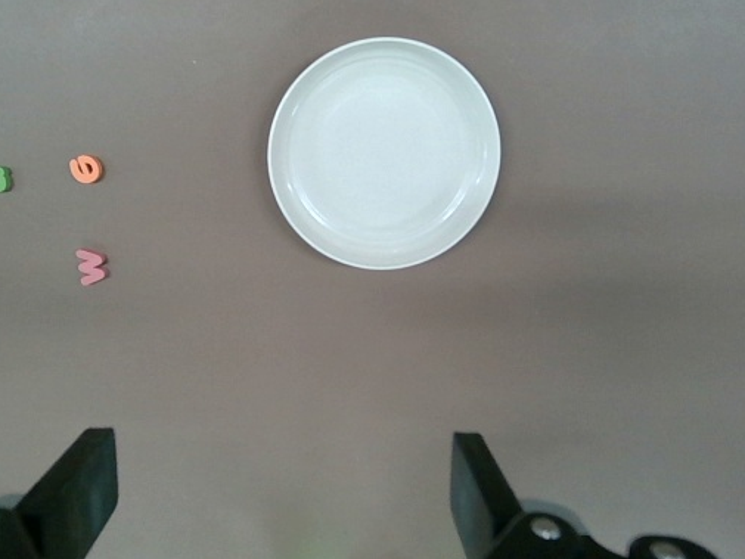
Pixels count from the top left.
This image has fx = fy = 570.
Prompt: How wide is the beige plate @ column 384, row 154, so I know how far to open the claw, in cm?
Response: Around 19.8 centimeters across.

